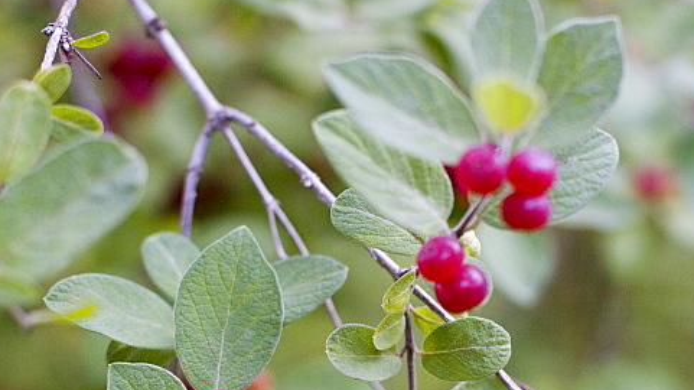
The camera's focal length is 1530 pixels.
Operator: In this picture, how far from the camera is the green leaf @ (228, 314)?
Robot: Maybe 24.8 cm.
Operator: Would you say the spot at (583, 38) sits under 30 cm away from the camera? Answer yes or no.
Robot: Yes.
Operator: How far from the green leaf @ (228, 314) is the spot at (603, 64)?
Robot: 7.3 cm
